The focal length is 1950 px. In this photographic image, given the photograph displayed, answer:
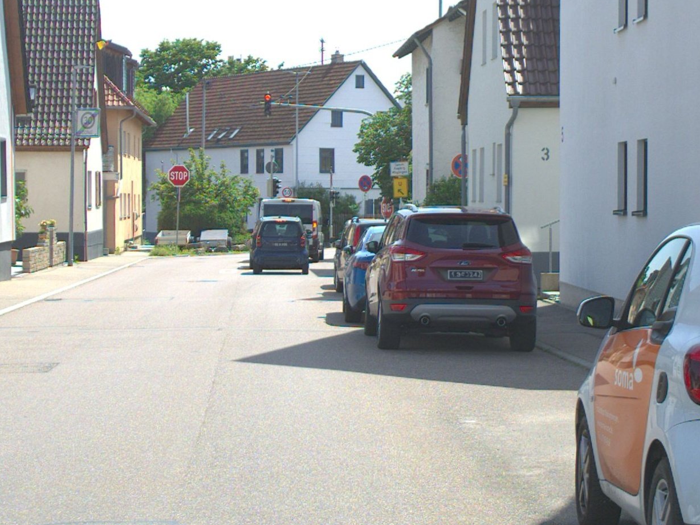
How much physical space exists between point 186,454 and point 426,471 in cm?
165

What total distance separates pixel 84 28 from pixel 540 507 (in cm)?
6016

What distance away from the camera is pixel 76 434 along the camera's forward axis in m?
13.6

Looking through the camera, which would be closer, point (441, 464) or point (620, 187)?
point (441, 464)

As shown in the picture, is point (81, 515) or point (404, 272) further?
point (404, 272)

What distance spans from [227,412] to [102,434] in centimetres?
164

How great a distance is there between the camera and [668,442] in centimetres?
770

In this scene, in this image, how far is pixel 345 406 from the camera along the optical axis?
15.7 m

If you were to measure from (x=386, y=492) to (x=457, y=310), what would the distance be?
1128 cm

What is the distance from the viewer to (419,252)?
22245 millimetres

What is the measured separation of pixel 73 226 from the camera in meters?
66.2

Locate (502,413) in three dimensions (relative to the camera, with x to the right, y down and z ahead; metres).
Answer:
(1.20, 1.18, 15.45)

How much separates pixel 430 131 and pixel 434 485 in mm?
51311

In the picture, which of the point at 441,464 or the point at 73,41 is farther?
the point at 73,41

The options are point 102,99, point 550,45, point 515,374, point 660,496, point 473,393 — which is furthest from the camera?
point 102,99

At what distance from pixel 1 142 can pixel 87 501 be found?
103 feet

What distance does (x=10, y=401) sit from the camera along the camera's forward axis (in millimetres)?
16082

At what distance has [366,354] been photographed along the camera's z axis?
2181 cm

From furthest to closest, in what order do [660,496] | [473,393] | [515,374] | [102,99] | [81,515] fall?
[102,99], [515,374], [473,393], [81,515], [660,496]

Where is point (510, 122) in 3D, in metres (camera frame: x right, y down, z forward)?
(3.34, -2.89, 40.79)

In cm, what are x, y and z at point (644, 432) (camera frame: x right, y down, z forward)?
(124, 71, 825)

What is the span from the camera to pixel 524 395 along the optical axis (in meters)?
17.1

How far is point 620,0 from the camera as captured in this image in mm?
28471
